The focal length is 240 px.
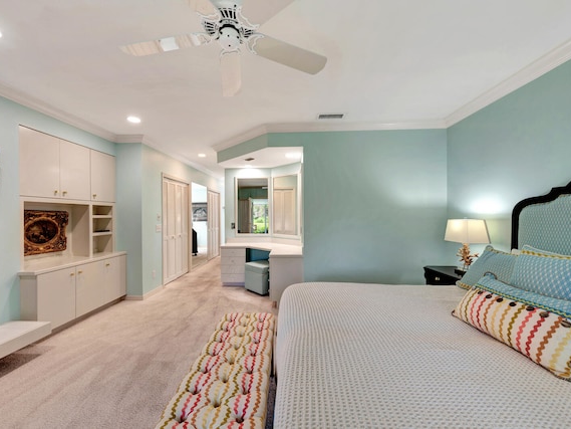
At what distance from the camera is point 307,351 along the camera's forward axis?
3.83 feet

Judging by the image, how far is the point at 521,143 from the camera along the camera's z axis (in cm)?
231

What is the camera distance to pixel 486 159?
2704 mm

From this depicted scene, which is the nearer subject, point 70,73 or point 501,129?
point 70,73

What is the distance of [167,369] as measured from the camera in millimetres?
2090

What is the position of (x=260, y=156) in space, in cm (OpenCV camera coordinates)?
(-42, -94, 395)

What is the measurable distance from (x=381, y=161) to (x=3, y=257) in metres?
4.38

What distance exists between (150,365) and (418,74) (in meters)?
3.54

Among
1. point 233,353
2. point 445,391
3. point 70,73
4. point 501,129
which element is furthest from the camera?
point 501,129

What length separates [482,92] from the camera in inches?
103

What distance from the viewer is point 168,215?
15.3 feet

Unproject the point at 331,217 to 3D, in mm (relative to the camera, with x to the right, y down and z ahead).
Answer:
(629, 41, 3415)

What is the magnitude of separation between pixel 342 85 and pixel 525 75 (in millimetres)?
1547

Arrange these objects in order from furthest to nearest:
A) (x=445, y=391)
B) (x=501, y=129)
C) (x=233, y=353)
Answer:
(x=501, y=129) > (x=233, y=353) > (x=445, y=391)

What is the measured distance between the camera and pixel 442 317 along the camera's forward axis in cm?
157

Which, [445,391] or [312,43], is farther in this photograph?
[312,43]

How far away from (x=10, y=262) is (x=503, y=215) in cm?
494

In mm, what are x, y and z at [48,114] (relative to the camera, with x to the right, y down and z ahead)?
(-2731, -1155, 2713)

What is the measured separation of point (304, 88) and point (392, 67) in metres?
0.79

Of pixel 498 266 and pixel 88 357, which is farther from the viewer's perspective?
pixel 88 357

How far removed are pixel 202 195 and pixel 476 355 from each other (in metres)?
8.89

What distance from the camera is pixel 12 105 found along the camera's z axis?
93.4 inches

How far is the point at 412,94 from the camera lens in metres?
2.62
